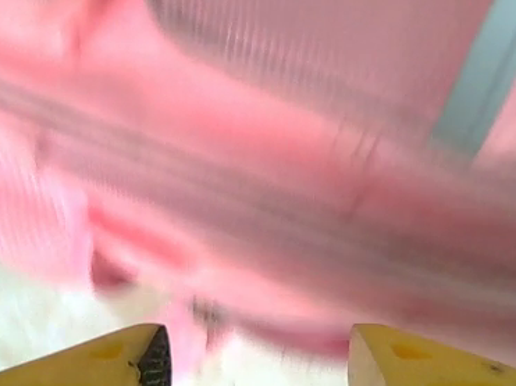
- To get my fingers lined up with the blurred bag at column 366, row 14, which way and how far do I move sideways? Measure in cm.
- Something like 2.5 centimeters right.
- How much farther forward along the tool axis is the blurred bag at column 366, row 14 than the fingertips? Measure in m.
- Close to 0.055 meters.
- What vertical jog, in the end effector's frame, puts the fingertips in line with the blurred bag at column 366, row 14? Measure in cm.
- Shift 4.5 centimeters up.
